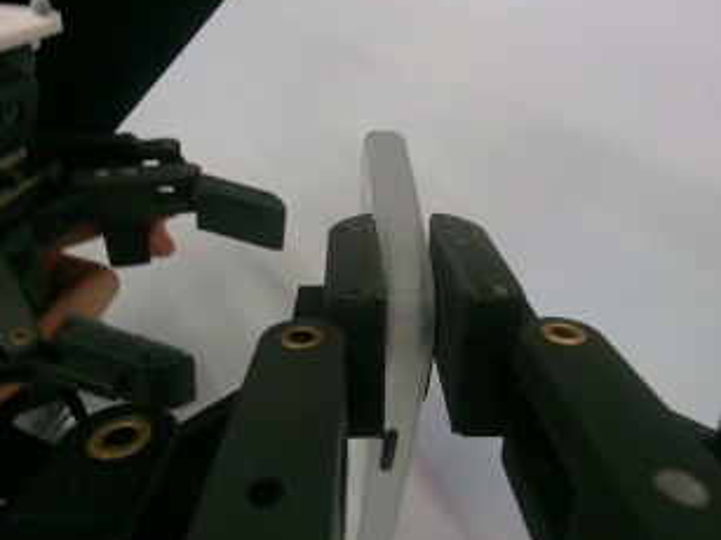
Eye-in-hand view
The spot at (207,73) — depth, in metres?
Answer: 0.449 meters.
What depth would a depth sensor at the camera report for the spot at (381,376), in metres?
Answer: 0.081 meters.
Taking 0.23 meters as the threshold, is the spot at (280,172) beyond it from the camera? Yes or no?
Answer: Yes.
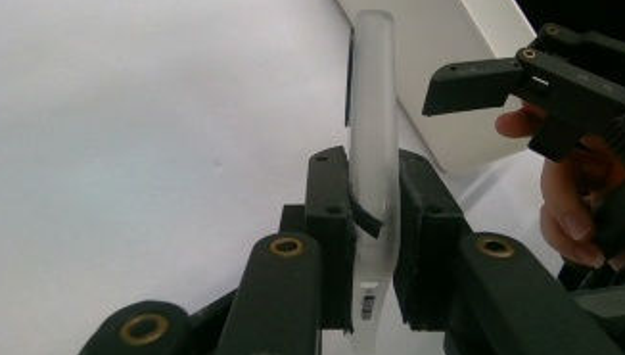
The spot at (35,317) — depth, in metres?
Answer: 0.172 meters.
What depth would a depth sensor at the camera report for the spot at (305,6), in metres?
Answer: 0.340 meters.
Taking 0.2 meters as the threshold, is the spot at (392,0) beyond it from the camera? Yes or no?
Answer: Yes.
